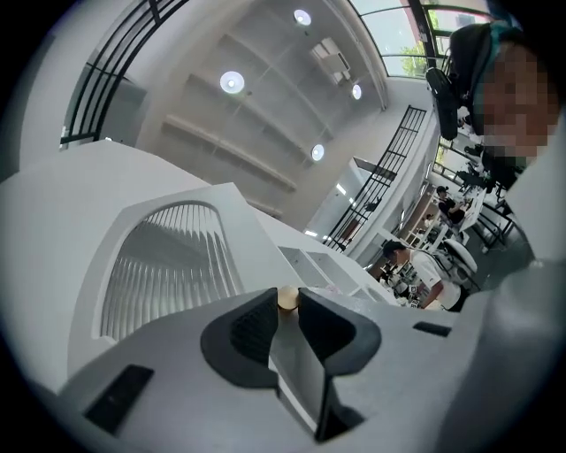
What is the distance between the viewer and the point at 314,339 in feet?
0.249

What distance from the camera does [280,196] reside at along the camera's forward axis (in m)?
6.007

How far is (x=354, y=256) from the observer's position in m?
4.061

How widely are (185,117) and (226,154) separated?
5.507 ft

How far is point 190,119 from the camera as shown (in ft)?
8.779

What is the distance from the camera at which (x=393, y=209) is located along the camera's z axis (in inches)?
136.50

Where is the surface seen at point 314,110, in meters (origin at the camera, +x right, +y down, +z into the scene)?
(1.103, -4.319, 4.103)

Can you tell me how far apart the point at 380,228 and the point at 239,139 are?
17.276ft

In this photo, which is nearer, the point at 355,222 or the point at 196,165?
the point at 196,165

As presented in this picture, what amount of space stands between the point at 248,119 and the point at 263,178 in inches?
87.82

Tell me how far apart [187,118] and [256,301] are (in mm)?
4745

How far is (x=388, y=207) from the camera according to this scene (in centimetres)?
358.3

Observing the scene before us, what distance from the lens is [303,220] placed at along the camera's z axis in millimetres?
6112

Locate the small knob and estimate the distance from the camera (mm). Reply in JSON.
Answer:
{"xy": [288, 298], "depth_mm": 101}

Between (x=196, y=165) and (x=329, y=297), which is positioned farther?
(x=196, y=165)

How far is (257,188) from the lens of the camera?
17.283 feet

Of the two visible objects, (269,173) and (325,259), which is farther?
(269,173)

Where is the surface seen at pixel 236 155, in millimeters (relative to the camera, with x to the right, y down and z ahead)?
(-1602, -2276, 3993)
